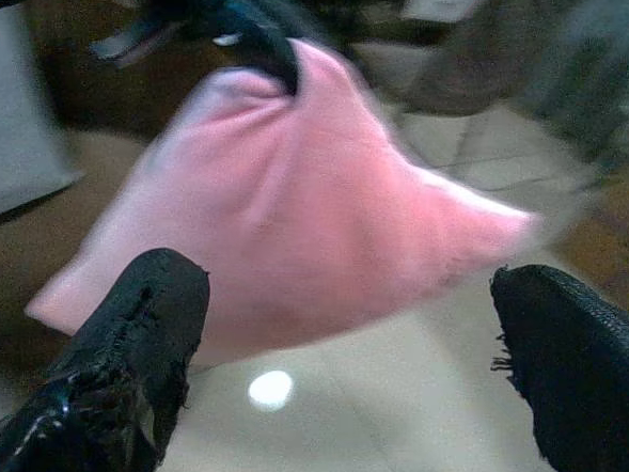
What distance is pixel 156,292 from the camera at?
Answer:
7.8 centimeters
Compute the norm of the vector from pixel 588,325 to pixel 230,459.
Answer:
93.2 centimeters
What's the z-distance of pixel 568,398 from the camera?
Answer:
7.4 centimeters
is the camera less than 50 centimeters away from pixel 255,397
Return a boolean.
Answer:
false
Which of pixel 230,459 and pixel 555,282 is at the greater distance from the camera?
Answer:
pixel 230,459
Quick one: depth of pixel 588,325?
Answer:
7.1 centimeters
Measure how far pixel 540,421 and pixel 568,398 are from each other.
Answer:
1.2 centimeters
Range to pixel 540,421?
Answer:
8.3 centimeters
